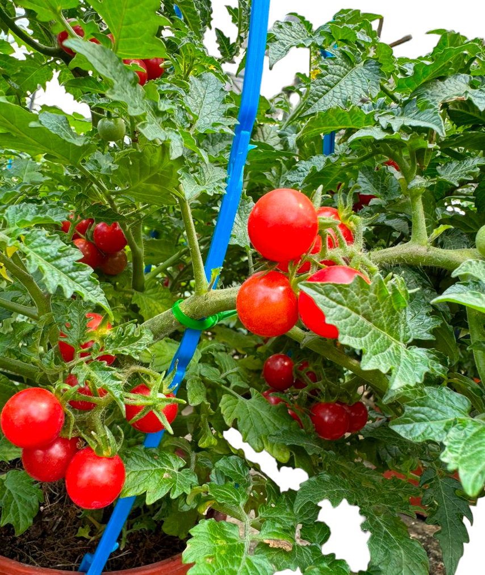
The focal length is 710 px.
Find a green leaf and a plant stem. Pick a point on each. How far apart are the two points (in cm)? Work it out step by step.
Green leaf: pixel (375, 331), depth ≈ 23.5 cm
Plant stem: pixel (194, 249), depth ≈ 28.8 cm
Offset in the image plane ≈ 7.1 cm
Depth offset = 28.8 - 23.5 = 5.3 cm
Straight-line distance = √(offset in the image plane² + depth offset²) = √(7.1² + 5.3²) = 8.9 cm
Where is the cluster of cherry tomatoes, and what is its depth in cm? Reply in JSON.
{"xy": [285, 246], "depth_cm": 24.5}
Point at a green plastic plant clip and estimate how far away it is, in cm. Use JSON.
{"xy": [199, 322], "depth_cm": 29.7}
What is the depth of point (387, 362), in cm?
22.8
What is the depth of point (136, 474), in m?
0.297
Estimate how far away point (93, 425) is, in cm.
28.3
